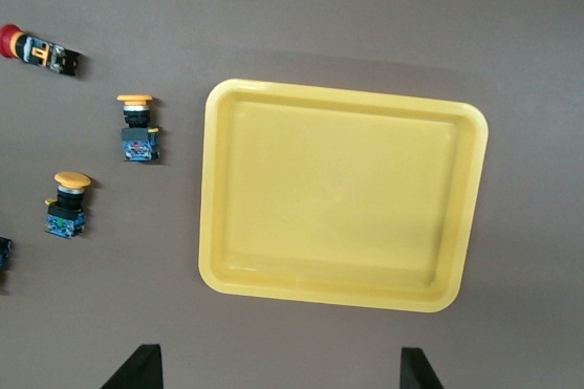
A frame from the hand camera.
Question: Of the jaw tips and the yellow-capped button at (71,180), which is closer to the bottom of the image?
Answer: The jaw tips

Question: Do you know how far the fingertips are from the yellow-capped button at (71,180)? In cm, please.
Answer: About 44.1 cm

